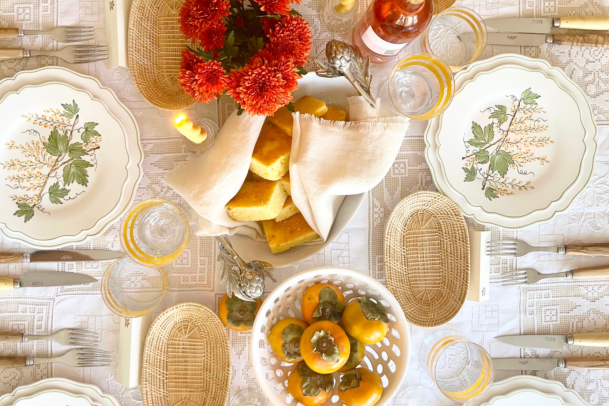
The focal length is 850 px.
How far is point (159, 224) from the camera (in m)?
1.178
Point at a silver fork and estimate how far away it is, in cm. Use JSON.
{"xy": [17, 360], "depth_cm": 118.3}
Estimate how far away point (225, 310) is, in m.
1.188
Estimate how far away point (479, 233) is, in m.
1.194
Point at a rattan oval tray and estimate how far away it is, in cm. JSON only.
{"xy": [160, 37], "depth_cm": 117.8}
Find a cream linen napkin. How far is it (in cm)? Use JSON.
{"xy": [341, 158], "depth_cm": 103.5}
